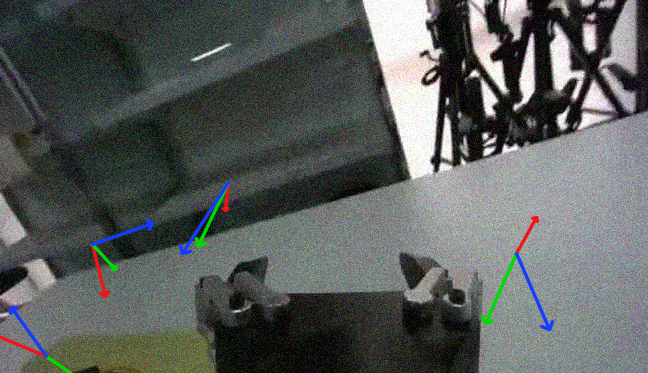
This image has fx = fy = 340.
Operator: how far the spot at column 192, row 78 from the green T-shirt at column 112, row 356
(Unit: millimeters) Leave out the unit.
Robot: 829
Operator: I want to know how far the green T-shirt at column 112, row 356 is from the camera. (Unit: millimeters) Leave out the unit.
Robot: 374
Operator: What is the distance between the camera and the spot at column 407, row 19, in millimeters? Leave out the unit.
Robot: 1368
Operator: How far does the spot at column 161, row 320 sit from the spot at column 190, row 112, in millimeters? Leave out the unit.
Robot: 1147
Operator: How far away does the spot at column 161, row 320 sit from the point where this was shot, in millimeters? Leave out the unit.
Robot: 413
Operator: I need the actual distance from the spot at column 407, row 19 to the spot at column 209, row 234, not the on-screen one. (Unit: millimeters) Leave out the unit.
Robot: 1269
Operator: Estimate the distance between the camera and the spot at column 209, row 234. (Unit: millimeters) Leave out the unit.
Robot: 1545
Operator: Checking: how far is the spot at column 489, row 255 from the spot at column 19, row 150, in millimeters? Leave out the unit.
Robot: 1463
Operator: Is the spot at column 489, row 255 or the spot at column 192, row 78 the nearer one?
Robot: spot at column 489, row 255
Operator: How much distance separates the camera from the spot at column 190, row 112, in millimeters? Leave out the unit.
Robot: 1383
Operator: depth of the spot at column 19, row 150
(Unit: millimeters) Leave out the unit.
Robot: 1130
